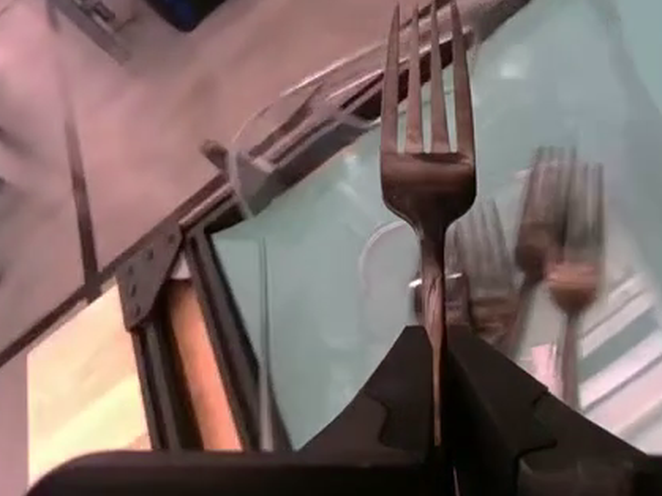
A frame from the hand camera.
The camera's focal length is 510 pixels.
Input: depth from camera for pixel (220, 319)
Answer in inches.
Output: 13.2 inches
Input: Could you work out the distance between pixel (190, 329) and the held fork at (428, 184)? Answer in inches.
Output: 10.7 inches
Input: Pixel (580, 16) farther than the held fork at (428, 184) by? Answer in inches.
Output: 7.7 inches
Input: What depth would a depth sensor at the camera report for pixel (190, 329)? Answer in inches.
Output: 14.0 inches
